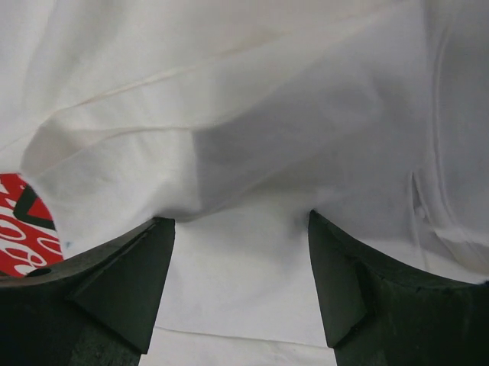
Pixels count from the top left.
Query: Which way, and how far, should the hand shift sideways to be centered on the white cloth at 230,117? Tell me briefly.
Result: 0.4 centimetres left.
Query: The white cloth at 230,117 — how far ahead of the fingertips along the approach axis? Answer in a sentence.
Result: It's 2.4 centimetres.
